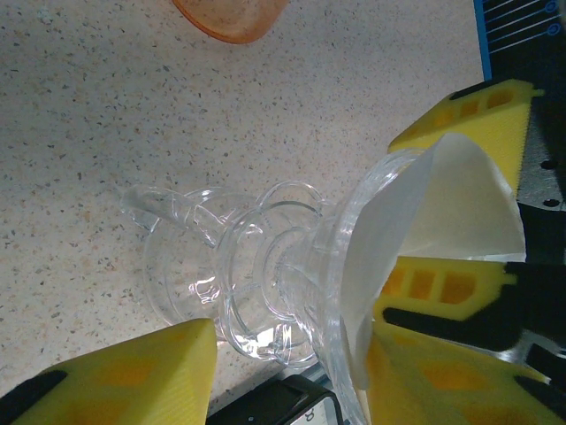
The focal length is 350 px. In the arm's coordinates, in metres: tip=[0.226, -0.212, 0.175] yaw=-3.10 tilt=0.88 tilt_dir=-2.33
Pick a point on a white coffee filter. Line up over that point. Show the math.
White coffee filter: at (442, 204)
Spot straight below the gripper: (287, 338)
Gap right in the image ≈ 0.076 m
Gap up in the image ≈ 0.042 m
Image right, in the arm's axes = (cos(yaw), sin(yaw)) = (cos(-3.10), sin(-3.10)) = (-0.999, -0.042)
Image up, in the arm's axes = (-sin(yaw), cos(yaw)) = (0.042, -0.999)
Move = gap right × image right + gap up × image up = 0.076 × (-0.999, -0.042) + 0.042 × (0.042, -0.999) = (-0.074, -0.045) m
Goal = tip + move = (0.226, -0.212) + (-0.074, -0.045) = (0.152, -0.257) m
Distance to move = √((-0.074)² + (-0.045)²) = 0.087 m
Lined up already (within 0.02 m)? 0.087 ≥ 0.02, so no
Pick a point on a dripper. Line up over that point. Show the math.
Dripper: at (265, 284)
Spot straight below the gripper: (287, 338)
Gap right in the image ≈ 0.111 m (as if seen from straight overhead; perspective puts the point's pixel left of the landing spot)
Gap up in the image ≈ -0.008 m (as if seen from straight overhead; perspective puts the point's pixel above the landing spot)
Image right, in the arm's axes = (cos(yaw), sin(yaw)) = (cos(-3.10), sin(-3.10)) = (-0.999, -0.042)
Image up, in the arm's axes = (-sin(yaw), cos(yaw)) = (0.042, -0.999)
Move = gap right × image right + gap up × image up = 0.111 × (-0.999, -0.042) + (-0.008) × (0.042, -0.999) = (-0.111, 0.003) m
Goal = tip + move = (0.226, -0.212) + (-0.111, 0.003) = (0.115, -0.209) m
Distance to move = √((-0.111)² + 0.003²) = 0.111 m
Lined up already (within 0.02 m)? 0.111 ≥ 0.02, so no
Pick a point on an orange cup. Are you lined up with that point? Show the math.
Orange cup: at (231, 18)
Spot straight below the gripper: (287, 338)
Gap right in the image ≈ 0.074 m (as if seen from straight overhead; perspective puts the point's pixel left of the landing spot)
Gap up in the image ≈ 0.210 m
Image right, in the arm's axes = (cos(yaw), sin(yaw)) = (cos(-3.10), sin(-3.10)) = (-0.999, -0.042)
Image up, in the arm's axes = (-sin(yaw), cos(yaw)) = (0.042, -0.999)
Move = gap right × image right + gap up × image up = 0.074 × (-0.999, -0.042) + 0.210 × (0.042, -0.999) = (-0.065, -0.213) m
Goal = tip + move = (0.226, -0.212) + (-0.065, -0.213) = (0.161, -0.425) m
Distance to move = √((-0.065)² + (-0.213)²) = 0.223 m
Lined up (within 0.02 m)? 0.223 ≥ 0.02, so no
